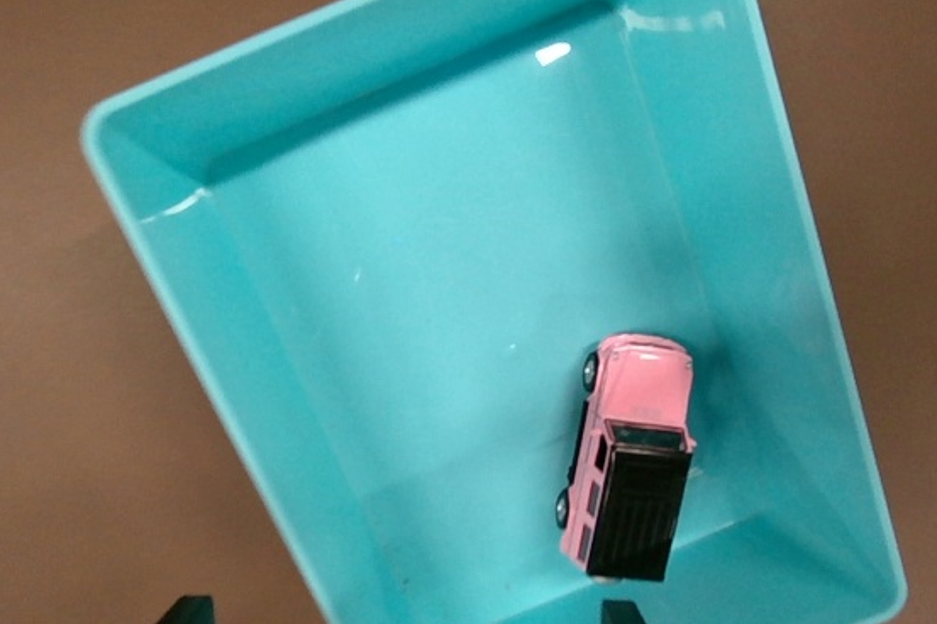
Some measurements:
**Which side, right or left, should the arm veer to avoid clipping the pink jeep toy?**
Left

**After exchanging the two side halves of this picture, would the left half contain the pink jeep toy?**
Yes

